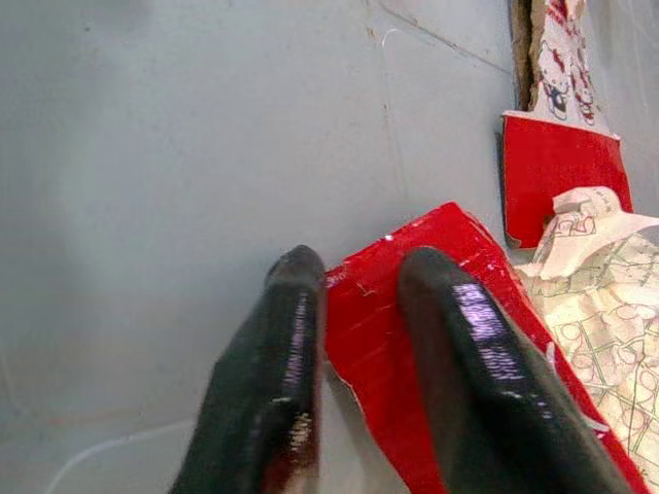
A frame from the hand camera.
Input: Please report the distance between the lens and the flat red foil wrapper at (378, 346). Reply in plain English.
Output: Approximately 10.4cm.
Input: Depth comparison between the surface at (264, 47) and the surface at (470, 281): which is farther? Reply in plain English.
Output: The surface at (264, 47).
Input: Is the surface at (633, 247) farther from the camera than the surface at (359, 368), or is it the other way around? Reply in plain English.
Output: The more distant is the surface at (633, 247).
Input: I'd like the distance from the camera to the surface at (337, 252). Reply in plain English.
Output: The camera is 11.0cm from the surface at (337, 252).
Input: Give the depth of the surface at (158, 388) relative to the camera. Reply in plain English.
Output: About 8.1cm from the camera.
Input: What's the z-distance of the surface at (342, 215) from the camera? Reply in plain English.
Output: 11.3cm from the camera.
